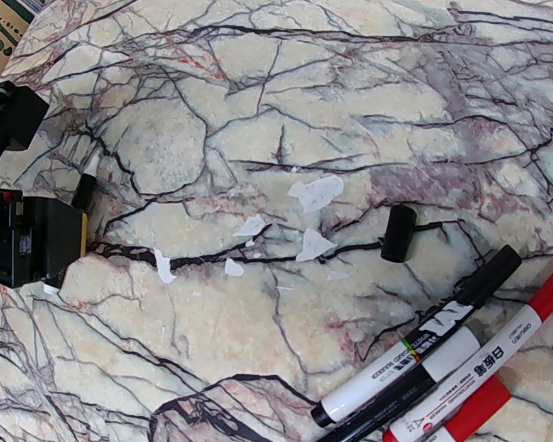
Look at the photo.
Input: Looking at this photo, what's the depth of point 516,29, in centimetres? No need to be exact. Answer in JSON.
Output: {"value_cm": 26}
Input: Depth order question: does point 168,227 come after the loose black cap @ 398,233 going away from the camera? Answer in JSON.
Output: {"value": true}
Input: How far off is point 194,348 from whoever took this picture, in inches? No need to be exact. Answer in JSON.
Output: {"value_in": 11}
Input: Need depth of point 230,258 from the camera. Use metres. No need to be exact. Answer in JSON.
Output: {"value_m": 0.28}
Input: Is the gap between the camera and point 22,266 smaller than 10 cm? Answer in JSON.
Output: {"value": false}
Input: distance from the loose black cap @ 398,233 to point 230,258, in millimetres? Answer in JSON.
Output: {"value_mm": 112}
